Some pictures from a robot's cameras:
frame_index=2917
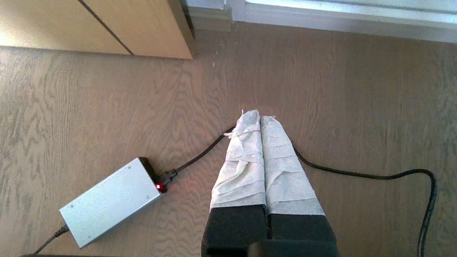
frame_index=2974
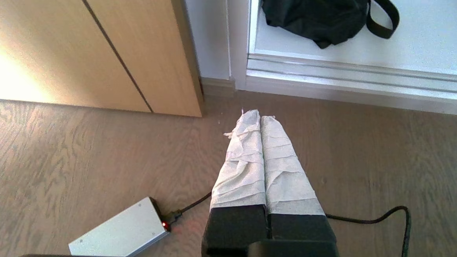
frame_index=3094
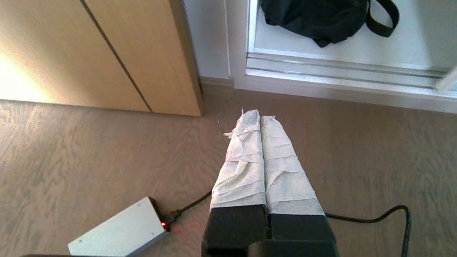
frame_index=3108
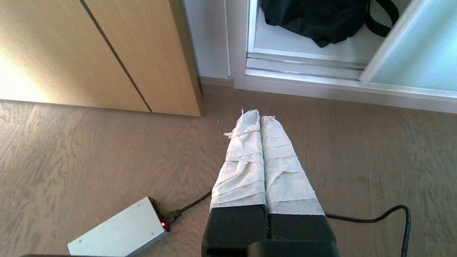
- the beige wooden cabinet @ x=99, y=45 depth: 546 mm
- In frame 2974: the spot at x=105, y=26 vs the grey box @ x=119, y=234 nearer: The spot at x=105, y=26
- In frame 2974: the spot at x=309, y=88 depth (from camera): 819 mm
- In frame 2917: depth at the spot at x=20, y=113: 685 mm
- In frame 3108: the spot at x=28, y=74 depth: 682 mm
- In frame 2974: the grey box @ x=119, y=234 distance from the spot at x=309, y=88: 687 mm
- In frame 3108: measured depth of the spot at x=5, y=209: 722 mm
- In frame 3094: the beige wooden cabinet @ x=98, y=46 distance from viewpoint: 549 mm
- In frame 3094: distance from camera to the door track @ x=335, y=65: 814 mm
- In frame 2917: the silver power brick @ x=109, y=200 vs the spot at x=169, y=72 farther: The spot at x=169, y=72
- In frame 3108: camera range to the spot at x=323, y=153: 756 mm
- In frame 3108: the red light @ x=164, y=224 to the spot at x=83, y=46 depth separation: 89 mm
